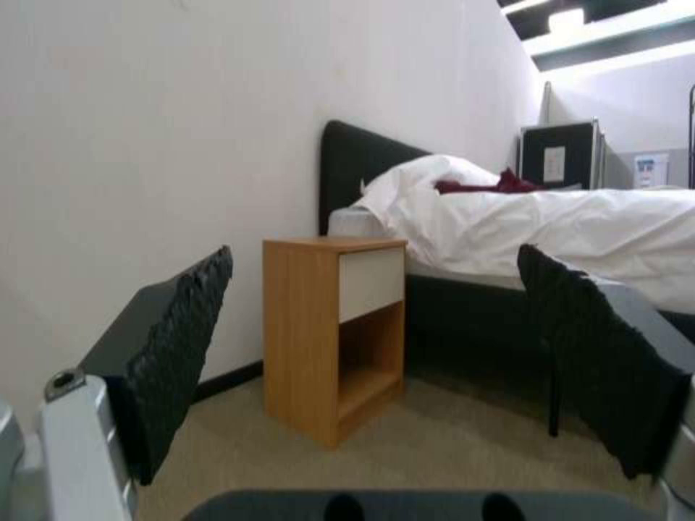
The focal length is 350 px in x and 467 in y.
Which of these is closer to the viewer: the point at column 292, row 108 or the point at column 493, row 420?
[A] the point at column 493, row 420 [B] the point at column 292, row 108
A
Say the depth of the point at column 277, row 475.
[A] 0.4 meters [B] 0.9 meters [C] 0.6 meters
B
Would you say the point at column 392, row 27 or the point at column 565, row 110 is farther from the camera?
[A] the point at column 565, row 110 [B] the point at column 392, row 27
A
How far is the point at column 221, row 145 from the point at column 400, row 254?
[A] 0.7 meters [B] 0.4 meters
A
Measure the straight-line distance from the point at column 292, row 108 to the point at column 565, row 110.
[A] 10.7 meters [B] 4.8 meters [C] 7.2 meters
B
